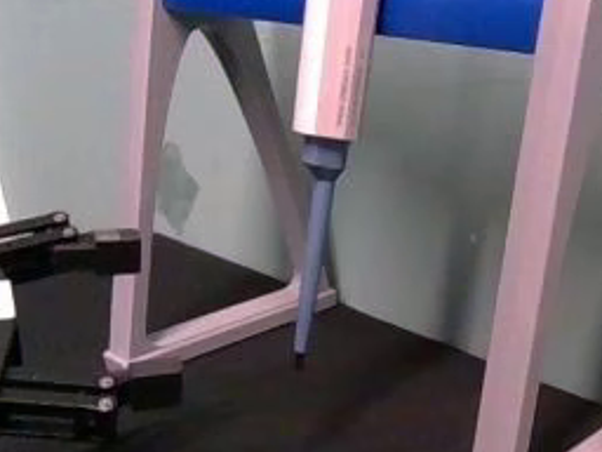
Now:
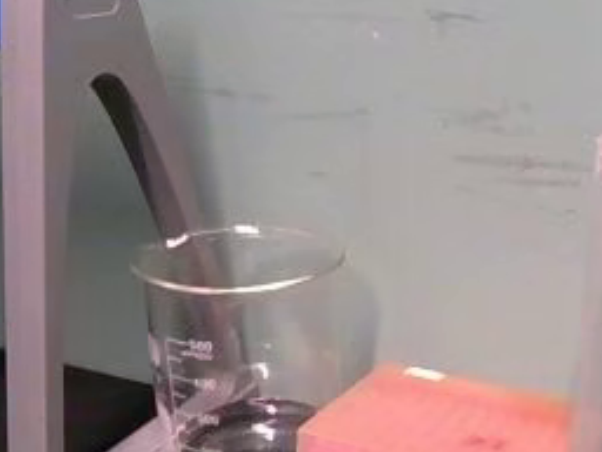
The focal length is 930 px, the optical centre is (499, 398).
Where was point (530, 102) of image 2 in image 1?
out of view
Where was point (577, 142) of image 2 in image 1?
out of view
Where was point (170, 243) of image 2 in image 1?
out of view
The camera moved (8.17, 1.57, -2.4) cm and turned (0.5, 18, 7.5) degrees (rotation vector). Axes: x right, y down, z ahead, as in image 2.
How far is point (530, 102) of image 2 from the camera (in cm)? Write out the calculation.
In image 1: out of view, so can't triangulate
Estimated depth ≈ 40.2 cm
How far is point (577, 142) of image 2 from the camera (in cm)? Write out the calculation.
In image 1: out of view, so can't triangulate
Estimated depth ≈ 40.2 cm
